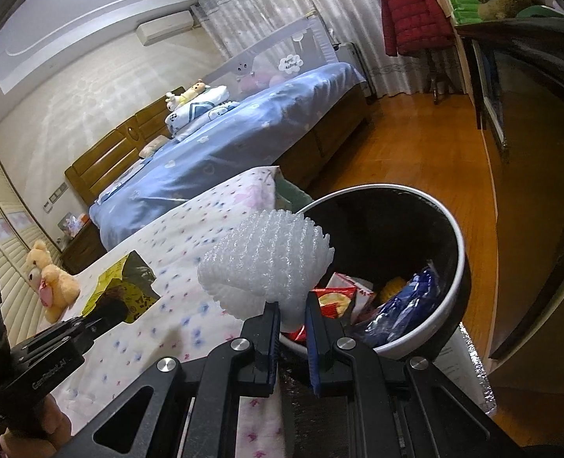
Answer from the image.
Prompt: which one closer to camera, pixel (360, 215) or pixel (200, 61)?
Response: pixel (360, 215)

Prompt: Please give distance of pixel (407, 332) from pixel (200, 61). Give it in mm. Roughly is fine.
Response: 3048

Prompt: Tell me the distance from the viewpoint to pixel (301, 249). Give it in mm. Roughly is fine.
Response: 106

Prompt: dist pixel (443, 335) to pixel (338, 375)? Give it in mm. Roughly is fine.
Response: 133

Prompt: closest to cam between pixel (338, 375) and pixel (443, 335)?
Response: pixel (338, 375)

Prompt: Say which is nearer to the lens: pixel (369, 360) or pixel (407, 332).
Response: pixel (369, 360)

